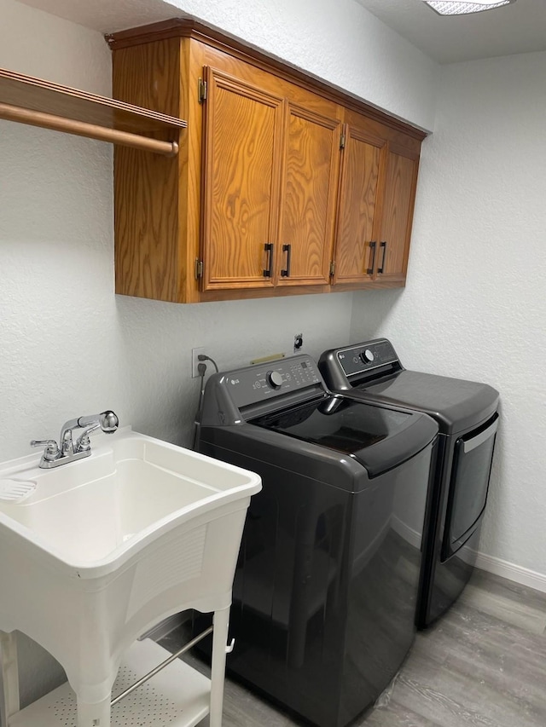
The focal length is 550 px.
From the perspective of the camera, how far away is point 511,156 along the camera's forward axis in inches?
95.0

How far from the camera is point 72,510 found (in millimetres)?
1548

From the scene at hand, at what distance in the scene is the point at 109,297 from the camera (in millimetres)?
1724

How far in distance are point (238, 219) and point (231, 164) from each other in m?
0.15

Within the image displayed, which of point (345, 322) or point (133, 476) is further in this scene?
point (345, 322)

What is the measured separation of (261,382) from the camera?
2.00 m

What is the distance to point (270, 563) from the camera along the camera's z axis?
1770mm

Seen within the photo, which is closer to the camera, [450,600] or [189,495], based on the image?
[189,495]

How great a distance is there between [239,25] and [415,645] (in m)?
2.26

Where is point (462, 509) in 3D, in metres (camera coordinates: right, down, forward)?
(0.79, 0.60, 2.29)

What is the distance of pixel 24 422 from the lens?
1.55m

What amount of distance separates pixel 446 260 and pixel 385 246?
0.37 m

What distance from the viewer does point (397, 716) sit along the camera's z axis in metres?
1.86

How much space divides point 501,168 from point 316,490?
173cm

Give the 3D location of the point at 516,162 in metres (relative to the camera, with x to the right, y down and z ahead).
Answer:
(1.06, -0.87, 2.40)

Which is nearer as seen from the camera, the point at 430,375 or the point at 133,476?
the point at 133,476

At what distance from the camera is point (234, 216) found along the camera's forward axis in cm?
163

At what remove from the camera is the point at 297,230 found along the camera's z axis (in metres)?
1.90

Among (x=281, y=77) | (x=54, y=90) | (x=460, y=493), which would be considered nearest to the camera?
(x=54, y=90)

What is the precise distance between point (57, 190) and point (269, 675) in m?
1.66

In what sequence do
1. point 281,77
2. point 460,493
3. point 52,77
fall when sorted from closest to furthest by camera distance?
point 52,77 < point 281,77 < point 460,493

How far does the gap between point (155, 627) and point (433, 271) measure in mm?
1995

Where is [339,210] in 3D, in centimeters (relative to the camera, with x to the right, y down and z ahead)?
(25, -58, 207)
